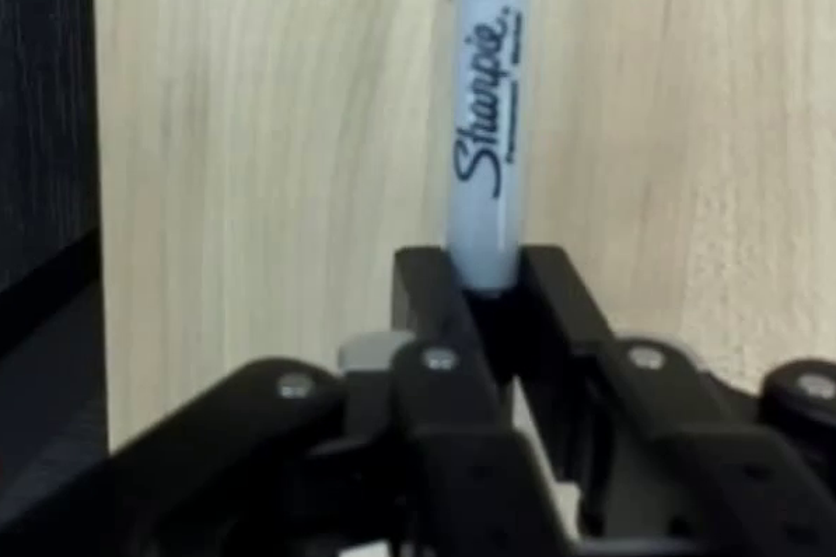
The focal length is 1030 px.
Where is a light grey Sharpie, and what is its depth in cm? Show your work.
Pixel: (495, 27)
Opposite edges: (456, 1), (529, 5)
Apparent span = √((529 − 456)² + (5 − 1)²) = 73 px
Physical span ≈ 1.1 cm
Depth = focal length × physical span / apparent span = 1030 × 1.1 / 73 = 15.5 cm
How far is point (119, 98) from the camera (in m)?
0.198
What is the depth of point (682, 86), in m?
0.178
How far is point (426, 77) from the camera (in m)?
0.186
